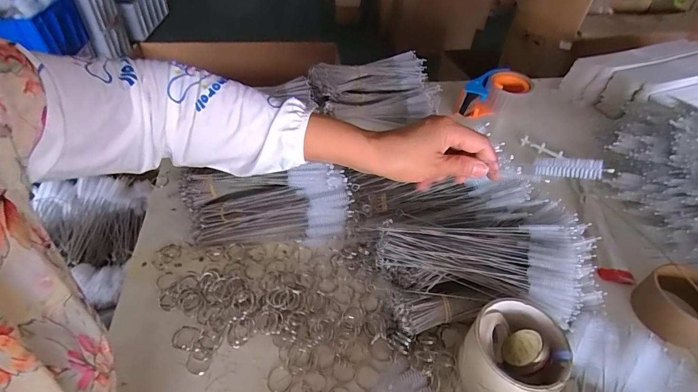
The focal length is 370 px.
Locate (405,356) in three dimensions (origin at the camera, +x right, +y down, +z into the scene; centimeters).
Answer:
(5.8, 16.6, 37.8)

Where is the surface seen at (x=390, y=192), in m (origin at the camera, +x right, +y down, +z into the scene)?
(0.059, -0.004, 0.514)

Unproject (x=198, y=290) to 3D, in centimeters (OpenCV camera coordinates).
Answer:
(-17.3, 10.9, 42.0)

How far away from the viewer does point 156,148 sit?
337 mm

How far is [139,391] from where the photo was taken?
350mm

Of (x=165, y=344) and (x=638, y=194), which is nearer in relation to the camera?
(x=165, y=344)

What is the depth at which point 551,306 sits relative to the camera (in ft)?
1.136

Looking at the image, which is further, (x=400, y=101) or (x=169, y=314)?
(x=400, y=101)

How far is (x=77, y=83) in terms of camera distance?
0.879 feet

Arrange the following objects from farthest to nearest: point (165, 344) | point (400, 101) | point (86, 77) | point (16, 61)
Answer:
point (400, 101)
point (165, 344)
point (86, 77)
point (16, 61)

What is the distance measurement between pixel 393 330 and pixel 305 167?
0.227 m

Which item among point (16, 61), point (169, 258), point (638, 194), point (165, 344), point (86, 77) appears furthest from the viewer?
point (638, 194)

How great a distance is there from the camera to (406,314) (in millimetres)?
377

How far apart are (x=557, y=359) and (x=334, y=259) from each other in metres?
0.255

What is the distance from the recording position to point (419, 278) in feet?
1.340

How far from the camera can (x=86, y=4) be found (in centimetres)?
182.8

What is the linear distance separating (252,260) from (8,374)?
0.278 meters

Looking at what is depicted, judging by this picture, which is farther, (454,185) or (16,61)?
(454,185)

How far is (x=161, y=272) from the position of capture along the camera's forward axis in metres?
0.443

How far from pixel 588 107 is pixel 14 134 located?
0.924 metres

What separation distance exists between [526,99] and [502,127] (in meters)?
0.076

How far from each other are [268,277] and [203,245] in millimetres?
100

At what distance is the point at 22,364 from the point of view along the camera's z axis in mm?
190
